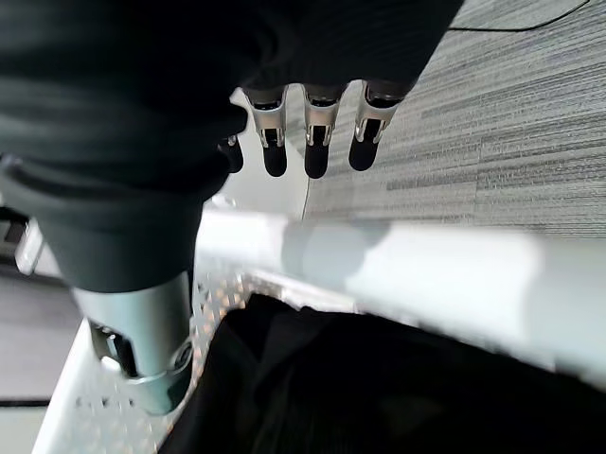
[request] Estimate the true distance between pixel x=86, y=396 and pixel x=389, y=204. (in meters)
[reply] Roughly 0.574 m
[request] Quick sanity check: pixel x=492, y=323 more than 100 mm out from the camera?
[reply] No
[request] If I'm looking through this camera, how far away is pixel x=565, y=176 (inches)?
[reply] Roughly 17.1 in
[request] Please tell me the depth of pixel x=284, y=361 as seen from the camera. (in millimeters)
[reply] Roughly 137 mm
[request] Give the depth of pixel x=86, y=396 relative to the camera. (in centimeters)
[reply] Roughly 17.5 cm
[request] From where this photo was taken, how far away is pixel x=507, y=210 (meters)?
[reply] Roughly 0.474 m
